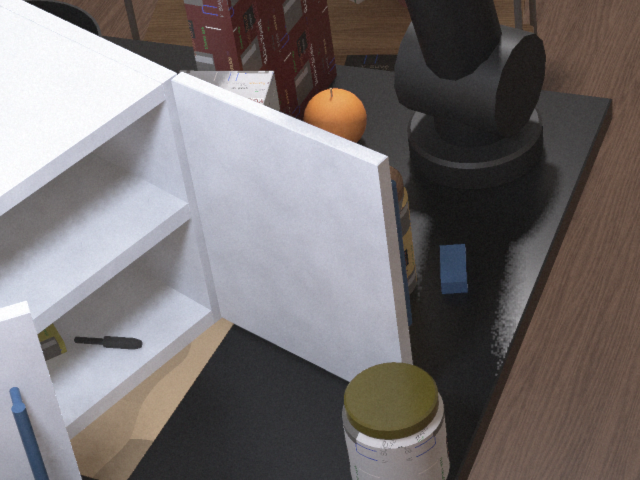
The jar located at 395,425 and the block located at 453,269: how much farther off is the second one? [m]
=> 0.26 m, approximately.
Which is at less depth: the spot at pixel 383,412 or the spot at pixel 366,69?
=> The spot at pixel 383,412 is nearer.
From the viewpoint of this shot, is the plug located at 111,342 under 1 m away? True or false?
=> false
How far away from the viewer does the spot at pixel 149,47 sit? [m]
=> Somewhere near 2.09 m.
